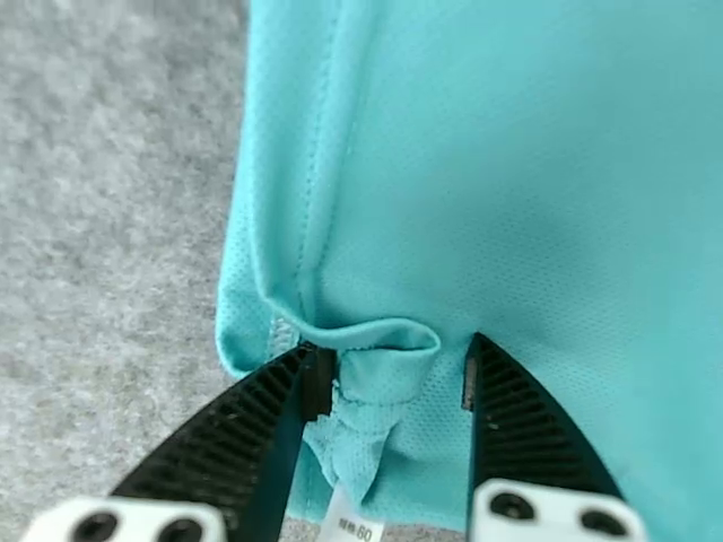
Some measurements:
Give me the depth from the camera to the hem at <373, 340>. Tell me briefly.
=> About 0.118 m from the camera.
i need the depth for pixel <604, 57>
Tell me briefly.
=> It's roughly 0.088 m from the lens.
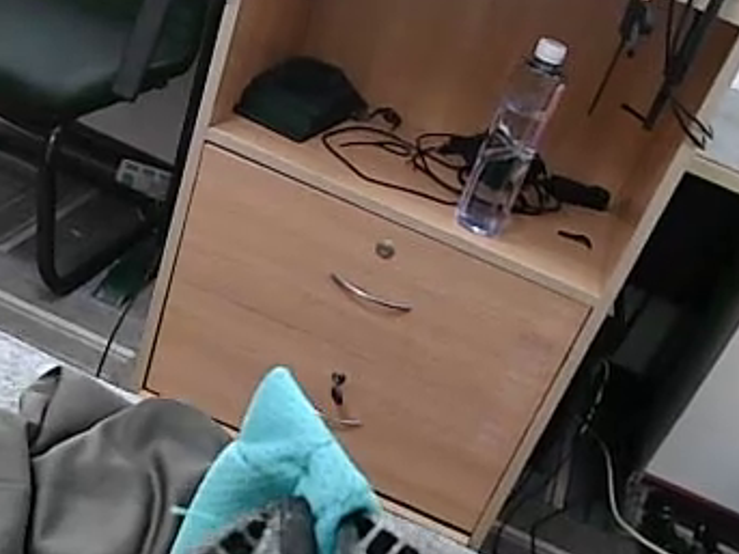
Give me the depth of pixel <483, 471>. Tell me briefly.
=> About 1.276 m from the camera.
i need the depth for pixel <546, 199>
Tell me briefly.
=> It's roughly 1.319 m from the lens.
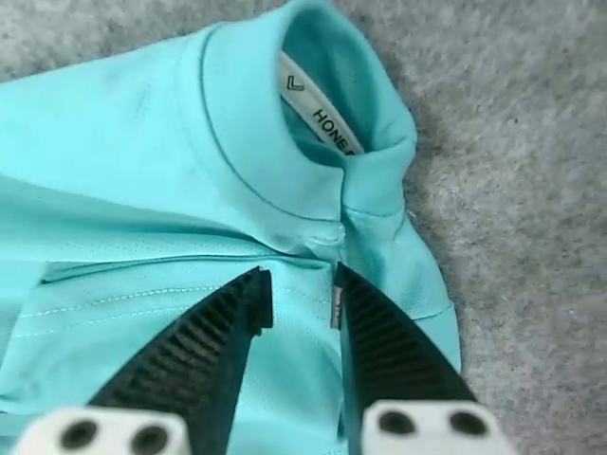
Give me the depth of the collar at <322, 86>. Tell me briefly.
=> About 0.121 m from the camera.
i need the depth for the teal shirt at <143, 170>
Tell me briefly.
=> It's roughly 0.115 m from the lens.
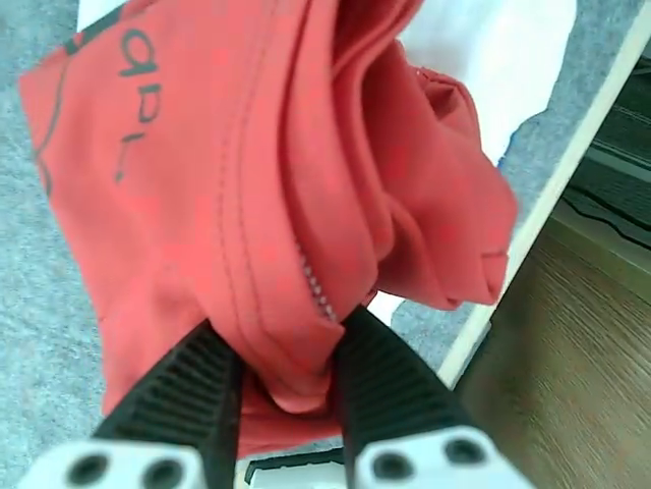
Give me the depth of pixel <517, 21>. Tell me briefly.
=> About 0.183 m from the camera.
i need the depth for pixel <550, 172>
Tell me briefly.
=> It's roughly 0.223 m from the lens.
